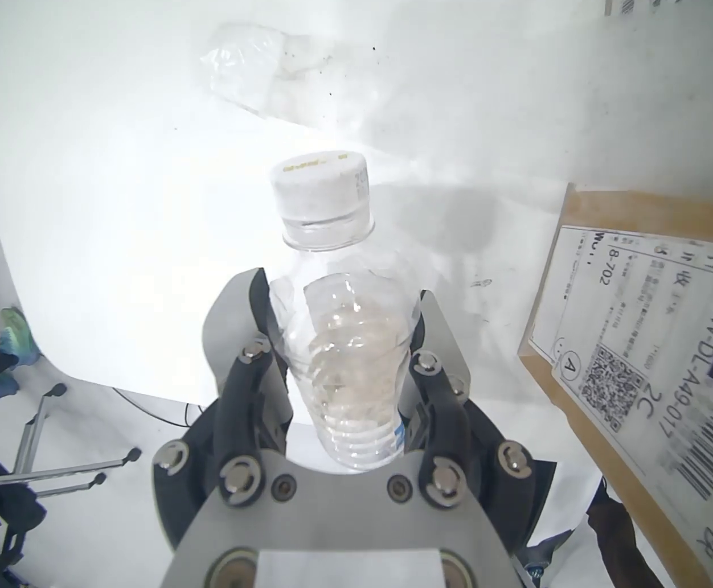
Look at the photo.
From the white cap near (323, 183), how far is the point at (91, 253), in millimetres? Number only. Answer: 251
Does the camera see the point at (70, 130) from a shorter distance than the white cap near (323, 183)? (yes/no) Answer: No
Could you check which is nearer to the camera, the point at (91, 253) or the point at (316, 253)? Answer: point at (316, 253)
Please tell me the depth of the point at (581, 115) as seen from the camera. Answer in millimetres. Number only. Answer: 142
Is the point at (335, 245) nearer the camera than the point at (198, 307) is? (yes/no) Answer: Yes
